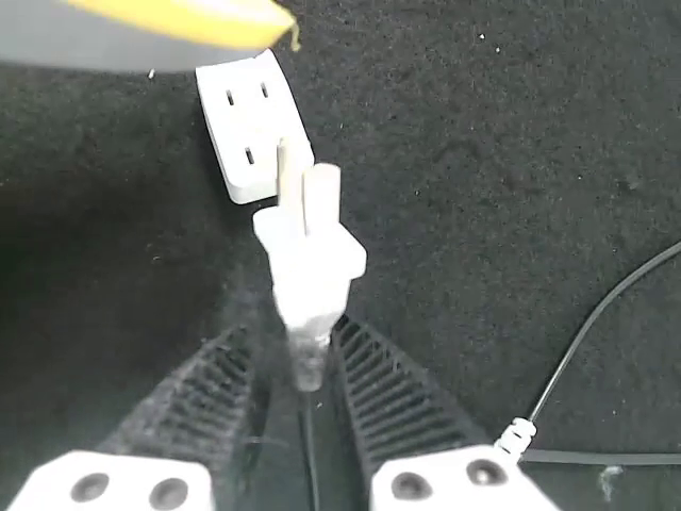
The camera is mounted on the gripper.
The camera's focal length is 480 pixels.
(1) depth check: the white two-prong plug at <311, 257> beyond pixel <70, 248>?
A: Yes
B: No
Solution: B
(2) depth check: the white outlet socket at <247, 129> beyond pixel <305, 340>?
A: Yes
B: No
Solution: A
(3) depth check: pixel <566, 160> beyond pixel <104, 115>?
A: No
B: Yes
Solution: B
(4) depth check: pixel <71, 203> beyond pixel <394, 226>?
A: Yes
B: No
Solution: B
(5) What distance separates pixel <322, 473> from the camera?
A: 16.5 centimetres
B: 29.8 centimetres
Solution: A
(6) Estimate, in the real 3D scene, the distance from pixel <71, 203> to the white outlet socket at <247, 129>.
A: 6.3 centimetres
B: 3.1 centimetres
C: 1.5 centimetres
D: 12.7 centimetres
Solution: A
